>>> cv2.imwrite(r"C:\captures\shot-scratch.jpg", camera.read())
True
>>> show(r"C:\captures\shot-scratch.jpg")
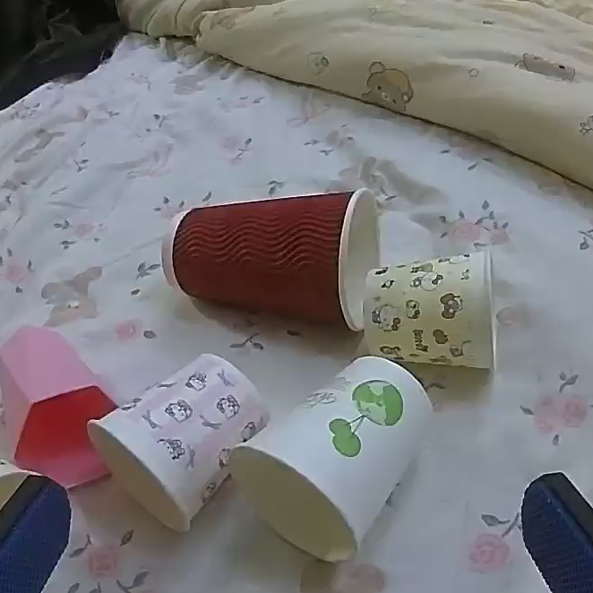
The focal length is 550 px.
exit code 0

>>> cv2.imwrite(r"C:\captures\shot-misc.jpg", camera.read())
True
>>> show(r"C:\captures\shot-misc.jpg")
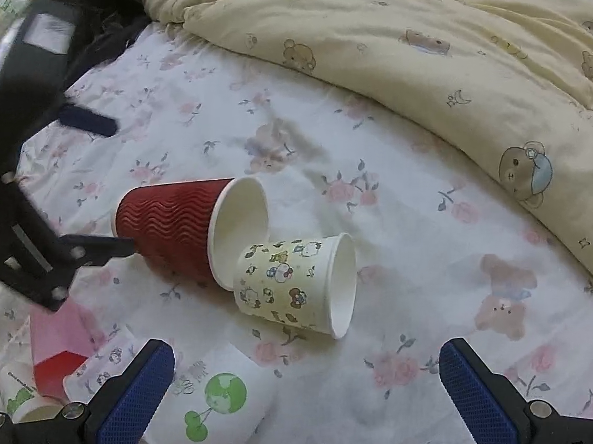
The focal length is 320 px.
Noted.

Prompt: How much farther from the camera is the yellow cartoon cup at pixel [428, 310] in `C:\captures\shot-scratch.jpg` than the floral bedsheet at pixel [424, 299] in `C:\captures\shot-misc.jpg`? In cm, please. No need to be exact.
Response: 6 centimetres.

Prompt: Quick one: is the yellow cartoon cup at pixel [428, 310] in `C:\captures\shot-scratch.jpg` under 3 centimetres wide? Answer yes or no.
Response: No.

